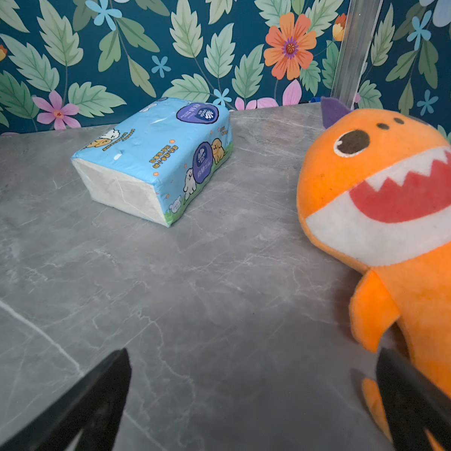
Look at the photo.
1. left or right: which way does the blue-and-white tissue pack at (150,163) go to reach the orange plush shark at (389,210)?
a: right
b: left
a
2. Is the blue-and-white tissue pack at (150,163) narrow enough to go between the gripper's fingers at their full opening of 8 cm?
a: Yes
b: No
b
